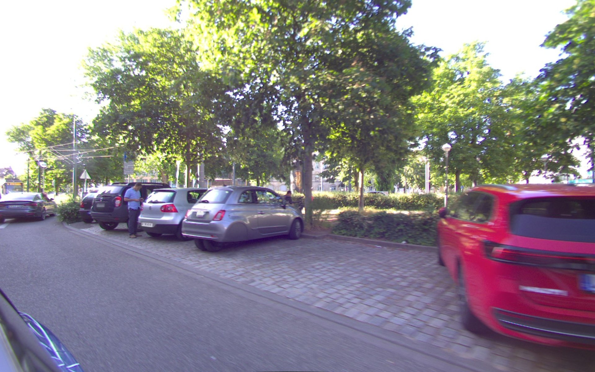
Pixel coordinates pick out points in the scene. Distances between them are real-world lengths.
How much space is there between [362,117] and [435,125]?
2091cm

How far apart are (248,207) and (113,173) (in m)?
60.3

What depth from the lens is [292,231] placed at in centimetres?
842

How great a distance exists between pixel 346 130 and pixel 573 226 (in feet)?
30.5

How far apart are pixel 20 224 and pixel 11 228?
1.71 meters

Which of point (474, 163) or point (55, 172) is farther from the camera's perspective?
point (55, 172)

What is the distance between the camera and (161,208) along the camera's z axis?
8348 mm

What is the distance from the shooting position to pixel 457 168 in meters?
23.5

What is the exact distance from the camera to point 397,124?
842 cm

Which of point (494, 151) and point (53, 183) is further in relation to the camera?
point (53, 183)

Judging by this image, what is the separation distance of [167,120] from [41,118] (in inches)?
2193

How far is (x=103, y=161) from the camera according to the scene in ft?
161

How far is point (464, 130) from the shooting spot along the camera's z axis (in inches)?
916

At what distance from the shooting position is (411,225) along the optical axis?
26.2 ft

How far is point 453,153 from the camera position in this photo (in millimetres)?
23951

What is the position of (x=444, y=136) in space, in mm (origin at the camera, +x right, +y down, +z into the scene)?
(12541, -3875, 25565)

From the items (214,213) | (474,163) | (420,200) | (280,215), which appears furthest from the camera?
(474,163)

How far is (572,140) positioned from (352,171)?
44.1 feet

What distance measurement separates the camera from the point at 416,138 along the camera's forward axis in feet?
32.2

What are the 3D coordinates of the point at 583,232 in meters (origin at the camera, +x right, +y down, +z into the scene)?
(2.00, 0.32, 2.13)

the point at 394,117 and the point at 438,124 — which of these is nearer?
the point at 394,117

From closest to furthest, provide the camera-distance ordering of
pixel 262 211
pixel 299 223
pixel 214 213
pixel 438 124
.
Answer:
pixel 214 213
pixel 262 211
pixel 299 223
pixel 438 124

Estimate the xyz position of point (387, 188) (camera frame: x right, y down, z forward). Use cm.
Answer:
(1333, 49, 4354)
